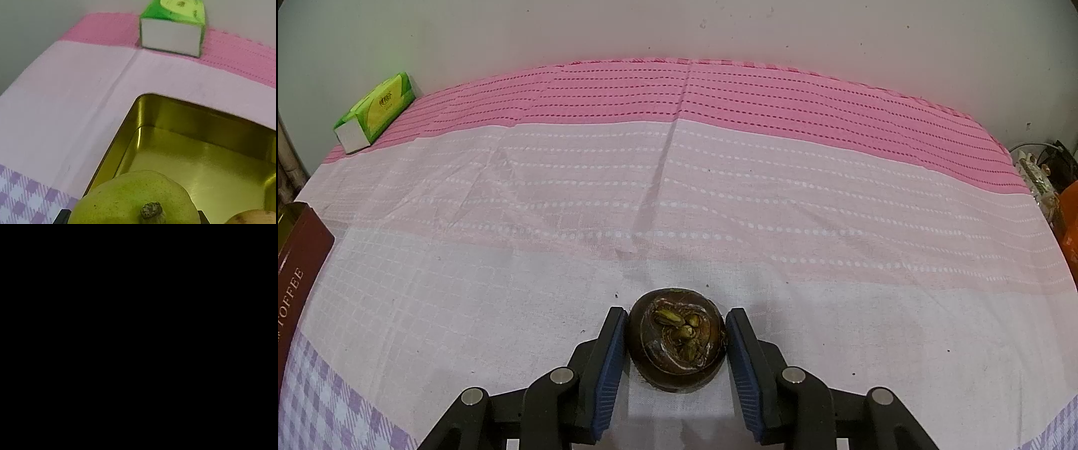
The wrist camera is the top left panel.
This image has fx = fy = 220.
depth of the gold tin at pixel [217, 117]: 7.3 inches
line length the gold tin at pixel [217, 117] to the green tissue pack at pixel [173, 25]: 6.9 inches
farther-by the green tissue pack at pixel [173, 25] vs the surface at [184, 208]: 8.8 inches
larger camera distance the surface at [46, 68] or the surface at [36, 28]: the surface at [36, 28]
